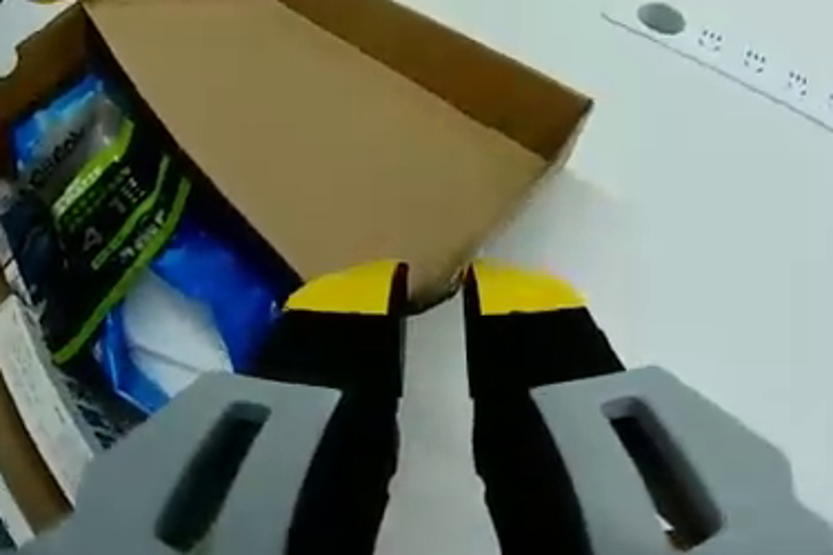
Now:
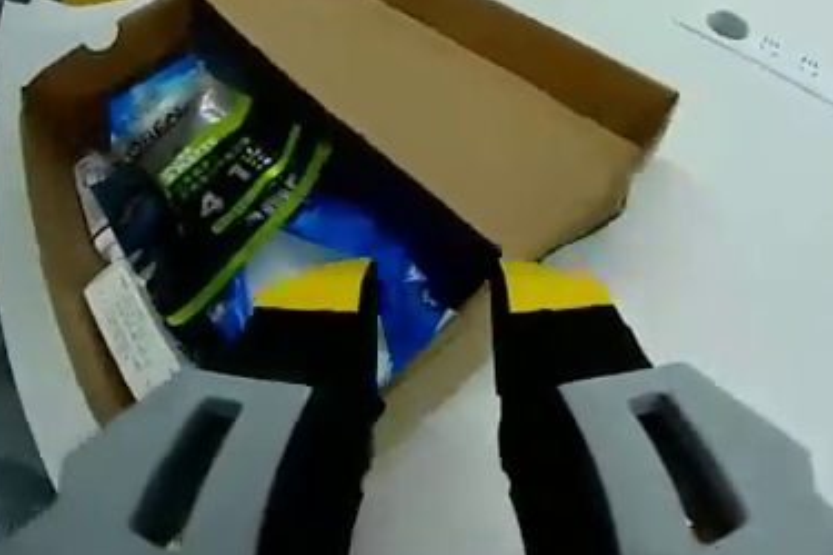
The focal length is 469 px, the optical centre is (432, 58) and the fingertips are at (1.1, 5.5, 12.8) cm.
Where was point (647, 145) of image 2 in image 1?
[555, 157]
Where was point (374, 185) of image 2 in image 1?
[227, 222]
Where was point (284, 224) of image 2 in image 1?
[152, 262]
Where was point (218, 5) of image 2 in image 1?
[102, 27]
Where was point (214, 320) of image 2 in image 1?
[96, 358]
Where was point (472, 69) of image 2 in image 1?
[372, 78]
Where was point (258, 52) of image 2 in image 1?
[129, 80]
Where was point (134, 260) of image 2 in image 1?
[31, 294]
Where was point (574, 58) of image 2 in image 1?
[483, 66]
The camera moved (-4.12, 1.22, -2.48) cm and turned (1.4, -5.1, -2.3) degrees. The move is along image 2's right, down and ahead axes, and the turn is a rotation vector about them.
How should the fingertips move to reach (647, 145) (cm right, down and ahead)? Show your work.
In image 1: (555, 157)
Lens distortion: too large to triangulate
Depth ≈ 24.3 cm
Right of the camera ≈ 12.2 cm
Down from the camera ≈ 4.9 cm
From the fingertips = (right, down, depth) - fingertips = (12.2, 4.9, 24.3) - (1.1, 5.5, 12.8) = (11.1, -0.6, 11.5) cm
Between the fingers? no
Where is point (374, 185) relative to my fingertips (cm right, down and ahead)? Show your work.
In image 1: (227, 222)
Lens distortion: too large to triangulate
Depth ≈ 19.5 cm
Right of the camera = (x - centre x) × depth / focal length = (374 - 432) × 19.5 / 469 = -2.4 cm
Down from the camera = (y - centre y) × depth / focal length = (185 - 58) × 19.5 / 469 = 5.3 cm
From the fingertips = (right, down, depth) - fingertips = (-2.4, 5.3, 19.5) - (1.1, 5.5, 12.8) = (-3.5, -0.2, 6.7) cm
Between the fingers? no
